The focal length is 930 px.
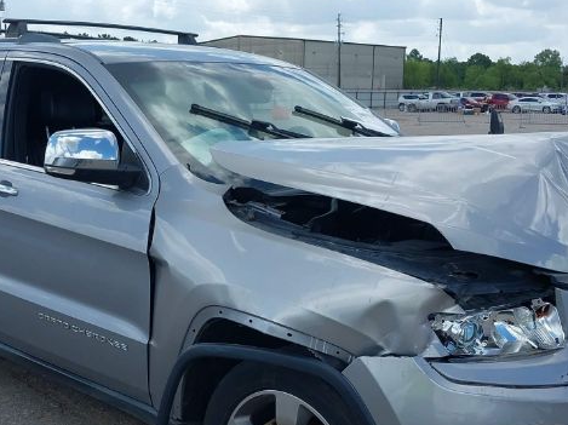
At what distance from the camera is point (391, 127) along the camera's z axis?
502 cm

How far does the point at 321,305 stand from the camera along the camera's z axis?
114 inches

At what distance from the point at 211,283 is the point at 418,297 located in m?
0.78

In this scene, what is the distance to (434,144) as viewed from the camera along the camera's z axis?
10.5ft

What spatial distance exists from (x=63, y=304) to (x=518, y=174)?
195 centimetres

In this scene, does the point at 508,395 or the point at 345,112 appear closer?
the point at 508,395

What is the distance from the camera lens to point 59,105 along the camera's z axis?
4.38m

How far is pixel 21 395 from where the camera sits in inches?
196

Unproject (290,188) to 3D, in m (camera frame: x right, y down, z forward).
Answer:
(0.02, -0.08, 3.30)

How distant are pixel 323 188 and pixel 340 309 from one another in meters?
0.45

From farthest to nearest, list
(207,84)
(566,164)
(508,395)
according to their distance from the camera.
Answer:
(207,84), (566,164), (508,395)

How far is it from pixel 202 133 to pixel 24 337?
1.26m

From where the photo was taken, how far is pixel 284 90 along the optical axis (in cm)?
459

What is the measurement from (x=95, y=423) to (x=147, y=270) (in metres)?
1.47

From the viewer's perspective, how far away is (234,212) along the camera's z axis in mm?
3300

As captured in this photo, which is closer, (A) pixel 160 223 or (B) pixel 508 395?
(B) pixel 508 395

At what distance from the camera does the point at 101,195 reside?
372 cm

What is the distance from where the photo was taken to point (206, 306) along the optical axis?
322cm

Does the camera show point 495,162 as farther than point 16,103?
No

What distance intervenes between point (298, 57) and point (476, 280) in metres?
78.7

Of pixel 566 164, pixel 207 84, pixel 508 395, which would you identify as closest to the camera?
pixel 508 395

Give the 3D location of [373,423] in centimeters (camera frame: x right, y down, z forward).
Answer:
(27, 63, 275)

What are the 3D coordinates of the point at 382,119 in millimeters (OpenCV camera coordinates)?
(523, -498, 5087)
